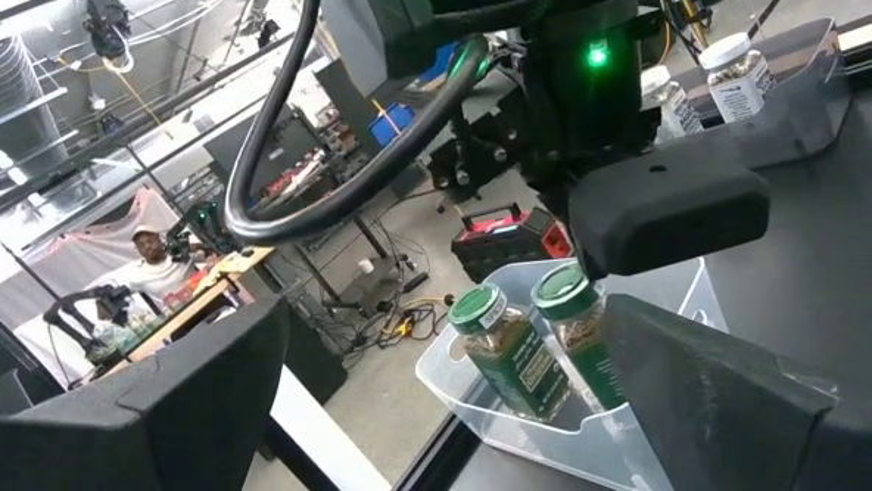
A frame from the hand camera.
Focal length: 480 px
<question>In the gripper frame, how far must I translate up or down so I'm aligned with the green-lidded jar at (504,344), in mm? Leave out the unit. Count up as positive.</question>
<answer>-138</answer>
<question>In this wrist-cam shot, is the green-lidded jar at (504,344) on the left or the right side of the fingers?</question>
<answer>right</answer>
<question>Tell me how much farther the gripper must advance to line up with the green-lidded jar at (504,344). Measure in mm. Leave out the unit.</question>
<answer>197</answer>
